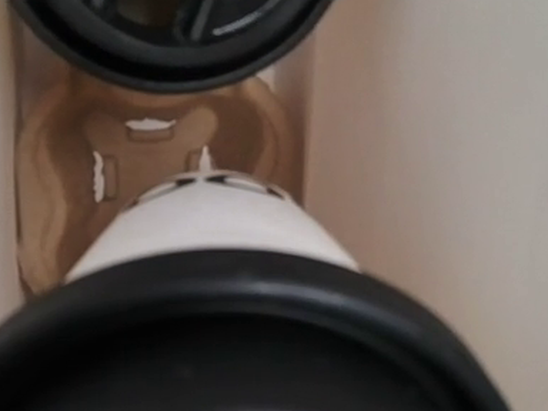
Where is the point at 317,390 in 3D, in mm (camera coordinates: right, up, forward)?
(5, -20, 78)

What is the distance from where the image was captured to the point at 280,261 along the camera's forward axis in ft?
0.292

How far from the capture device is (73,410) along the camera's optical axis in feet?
0.249

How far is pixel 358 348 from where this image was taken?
0.293 ft

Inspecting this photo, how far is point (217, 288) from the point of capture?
0.085 meters

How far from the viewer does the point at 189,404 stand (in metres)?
0.073

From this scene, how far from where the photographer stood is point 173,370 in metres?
0.078

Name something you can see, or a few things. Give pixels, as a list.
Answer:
- white takeout coffee cup [216,233]
- brown cardboard tray [52,200]

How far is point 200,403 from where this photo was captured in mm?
73

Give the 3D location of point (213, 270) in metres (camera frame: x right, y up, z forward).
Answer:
(-0.007, -0.008, 0.086)

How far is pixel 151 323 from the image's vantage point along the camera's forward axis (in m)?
0.085

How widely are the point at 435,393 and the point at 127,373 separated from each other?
4.1 centimetres

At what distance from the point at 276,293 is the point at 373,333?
0.013 metres
